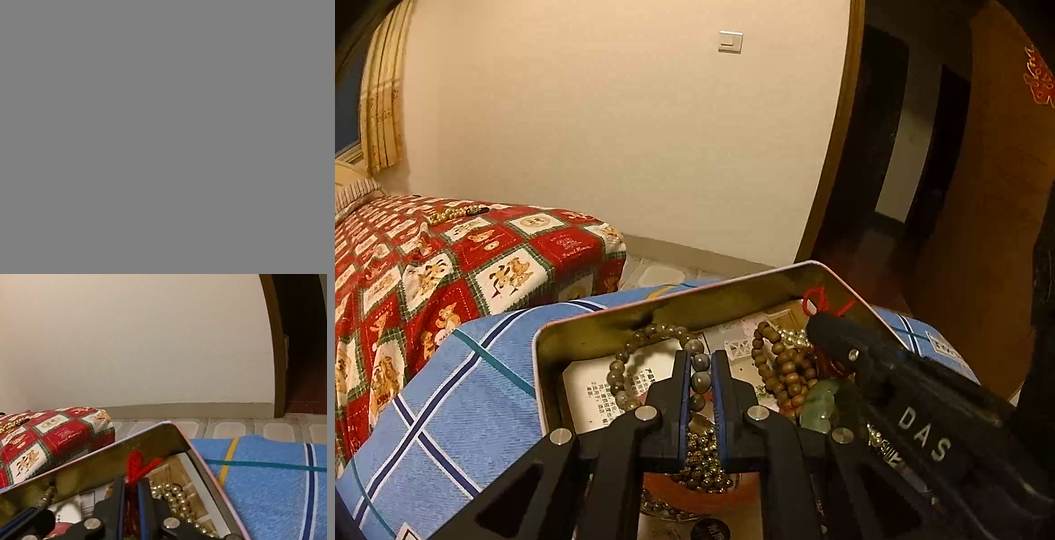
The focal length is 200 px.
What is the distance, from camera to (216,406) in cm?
124.9

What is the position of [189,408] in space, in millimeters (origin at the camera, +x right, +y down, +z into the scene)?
(172, 10, 1329)

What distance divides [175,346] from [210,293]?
37.3 cm

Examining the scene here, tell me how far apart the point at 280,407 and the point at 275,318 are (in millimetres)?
519

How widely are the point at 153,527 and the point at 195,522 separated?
0.072 m

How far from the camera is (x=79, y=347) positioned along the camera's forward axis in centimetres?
130.9

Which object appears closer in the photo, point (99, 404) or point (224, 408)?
point (224, 408)

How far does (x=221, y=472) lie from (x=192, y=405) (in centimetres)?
115.8

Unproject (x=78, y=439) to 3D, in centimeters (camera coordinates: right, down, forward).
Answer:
(-16.7, 6.2, 37.4)

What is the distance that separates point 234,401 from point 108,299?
95.0 centimetres

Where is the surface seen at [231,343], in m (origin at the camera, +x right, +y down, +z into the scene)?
(0.369, -0.339, 1.003)

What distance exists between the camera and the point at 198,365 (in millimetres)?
1142

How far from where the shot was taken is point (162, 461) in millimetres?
184

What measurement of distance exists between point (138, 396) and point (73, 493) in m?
1.241

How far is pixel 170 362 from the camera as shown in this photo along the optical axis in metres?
1.187

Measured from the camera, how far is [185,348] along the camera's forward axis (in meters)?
1.107

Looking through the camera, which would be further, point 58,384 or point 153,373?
point 58,384

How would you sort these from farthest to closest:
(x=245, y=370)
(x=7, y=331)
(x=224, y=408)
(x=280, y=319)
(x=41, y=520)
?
(x=7, y=331), (x=224, y=408), (x=245, y=370), (x=280, y=319), (x=41, y=520)

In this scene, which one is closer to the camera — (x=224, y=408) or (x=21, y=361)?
(x=224, y=408)

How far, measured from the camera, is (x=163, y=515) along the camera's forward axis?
8.2 cm

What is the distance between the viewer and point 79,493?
177mm

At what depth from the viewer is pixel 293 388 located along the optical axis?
132.8 cm

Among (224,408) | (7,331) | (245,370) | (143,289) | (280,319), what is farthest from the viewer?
(7,331)
